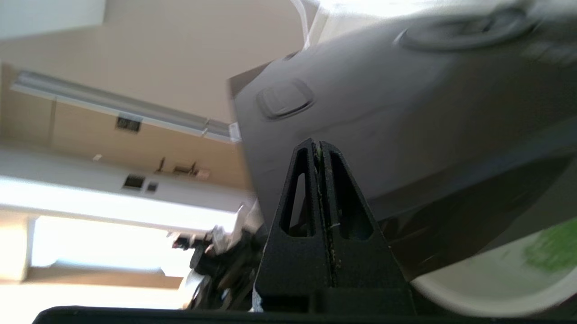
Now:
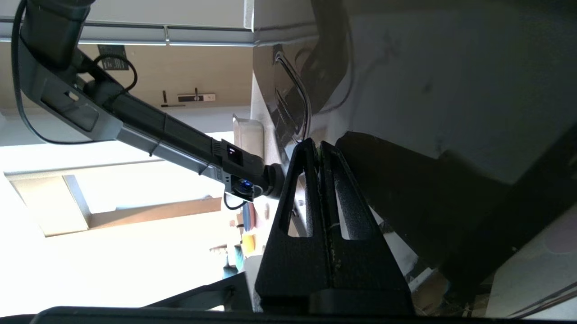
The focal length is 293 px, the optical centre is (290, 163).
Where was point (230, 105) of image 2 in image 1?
[220, 184]
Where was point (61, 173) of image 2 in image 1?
[29, 214]
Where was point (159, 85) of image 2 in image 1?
[162, 151]
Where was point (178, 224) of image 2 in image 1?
[127, 296]
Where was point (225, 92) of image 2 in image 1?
[219, 172]
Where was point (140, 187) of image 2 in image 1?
[102, 245]
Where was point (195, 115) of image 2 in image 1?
[184, 187]
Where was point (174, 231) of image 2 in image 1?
[120, 302]
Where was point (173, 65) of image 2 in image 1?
[180, 139]
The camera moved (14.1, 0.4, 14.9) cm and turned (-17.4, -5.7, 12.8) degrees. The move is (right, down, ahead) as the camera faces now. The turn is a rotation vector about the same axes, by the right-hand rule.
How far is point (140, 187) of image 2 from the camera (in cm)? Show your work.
Same point in image 1: (102, 245)
Lens distortion: small
Without the rotation = (102, 245) rotated by (17.4, 5.7, -12.8) degrees = (160, 185)
Shift in x = 160 - 140 = 20 px
Pixels from centre = 160 - 290 = -130 px
Depth = (focal length * move right - pixels from centre * move ahead) / shift = (293 * 14.1 - (-130) * 14.9) / 20 = (4131.3 - (-1937)) / 20 = 6068.3 / 20 = 303.4 cm
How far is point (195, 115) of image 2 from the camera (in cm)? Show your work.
Same point in image 1: (184, 187)
Lens distortion: small
Without the rotation = (184, 187) rotated by (17.4, 5.7, -12.8) degrees = (213, 118)
Shift in x = 213 - 195 = 18 px
Pixels from centre = 213 - 290 = -77 px
Depth = (focal length * move right - pixels from centre * move ahead) / shift = (293 * 14.1 - (-77) * 14.9) / 18 = (4131.3 - (-1147.3)) / 18 = 5278.6 / 18 = 293.3 cm
